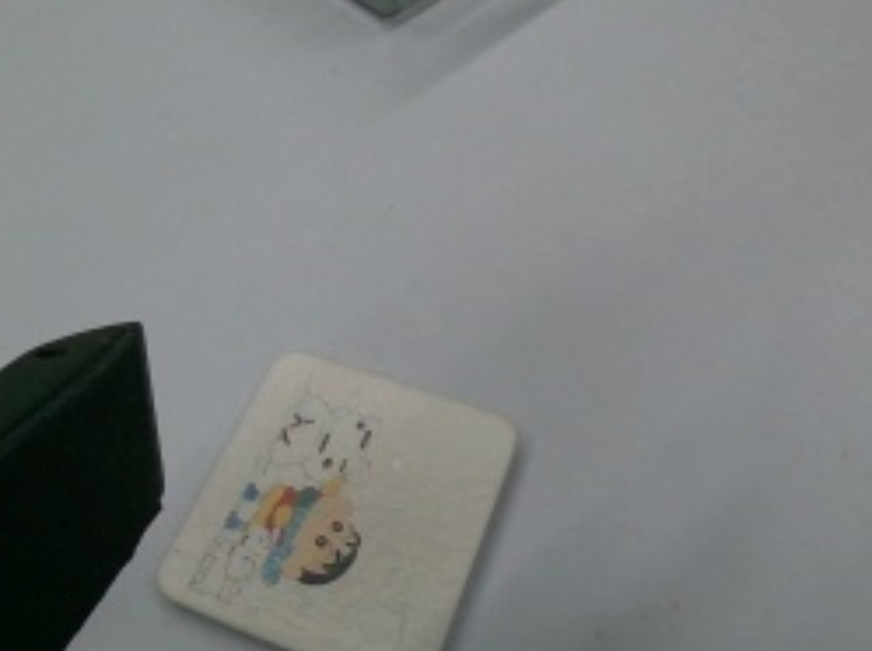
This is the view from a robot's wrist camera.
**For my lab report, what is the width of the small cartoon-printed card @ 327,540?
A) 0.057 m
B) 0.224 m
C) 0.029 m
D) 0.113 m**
A

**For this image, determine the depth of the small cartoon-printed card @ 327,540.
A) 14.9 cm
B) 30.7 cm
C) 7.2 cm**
A

